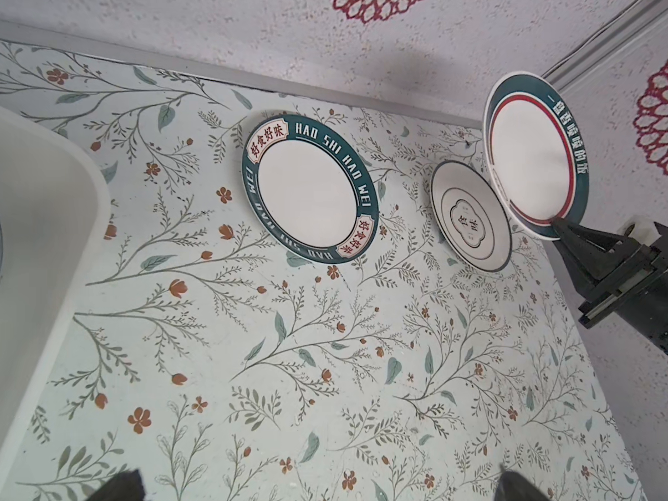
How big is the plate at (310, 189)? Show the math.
Actual size ≈ 17.8 cm
Opposite edges: (253, 131), (368, 247)
Size in pixels = √((368 - 253)² + (247 - 131)²) = 163 px
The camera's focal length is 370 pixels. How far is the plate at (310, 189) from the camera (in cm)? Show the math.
Depth = focal length × actual size / size in pixels = 370 × 17.8 / 163 = 40.4 cm
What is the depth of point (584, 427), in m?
0.578
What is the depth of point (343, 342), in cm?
40.1
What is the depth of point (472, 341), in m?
0.509
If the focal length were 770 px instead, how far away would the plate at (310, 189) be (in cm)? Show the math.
Depth = focal length × actual size / size in pixels = 770 × 17.8 / 163 = 84.1 cm
